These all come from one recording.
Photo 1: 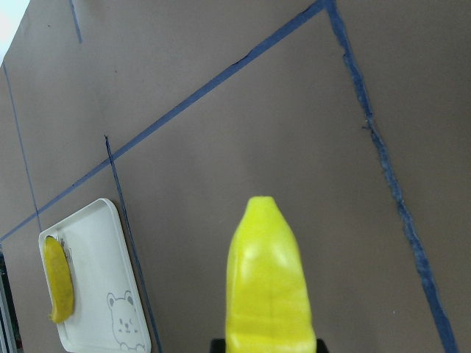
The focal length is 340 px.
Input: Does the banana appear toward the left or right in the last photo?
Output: left
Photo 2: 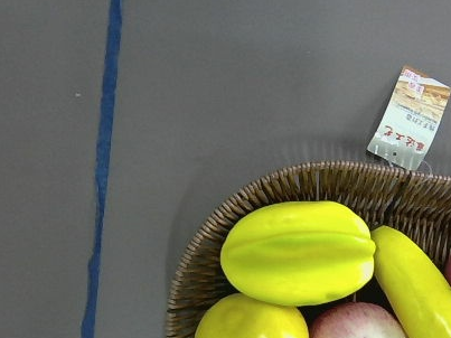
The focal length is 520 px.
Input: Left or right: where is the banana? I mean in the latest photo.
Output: right
